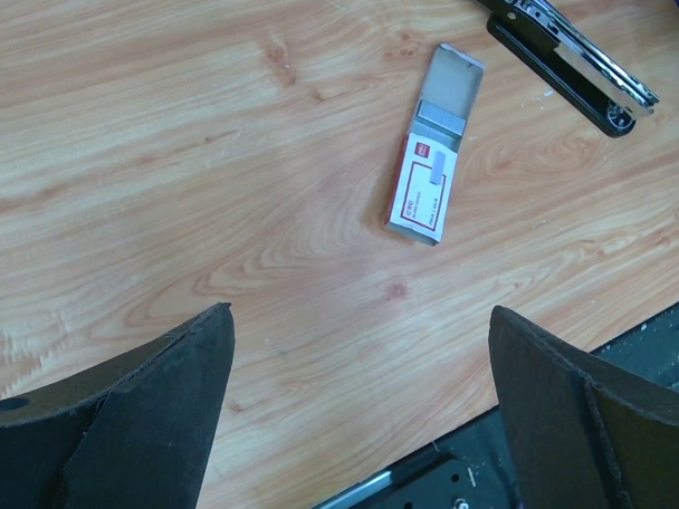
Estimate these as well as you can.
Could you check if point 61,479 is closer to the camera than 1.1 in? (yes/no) no
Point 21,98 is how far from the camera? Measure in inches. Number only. 10.8
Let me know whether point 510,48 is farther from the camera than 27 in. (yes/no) no
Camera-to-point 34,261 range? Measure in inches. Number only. 10.9
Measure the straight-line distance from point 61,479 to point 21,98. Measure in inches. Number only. 10.9
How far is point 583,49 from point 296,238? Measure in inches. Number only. 9.8
